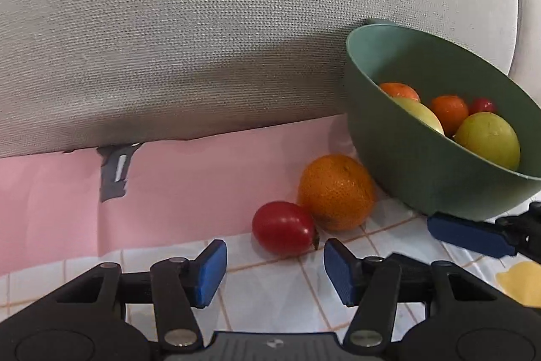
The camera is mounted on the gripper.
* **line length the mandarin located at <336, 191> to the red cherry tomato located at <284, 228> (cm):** 3.5
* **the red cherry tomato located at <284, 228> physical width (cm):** 3.6
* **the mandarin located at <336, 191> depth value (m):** 0.171
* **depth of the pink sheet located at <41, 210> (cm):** 16.3
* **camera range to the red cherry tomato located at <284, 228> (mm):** 162
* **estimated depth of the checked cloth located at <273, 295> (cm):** 15.5
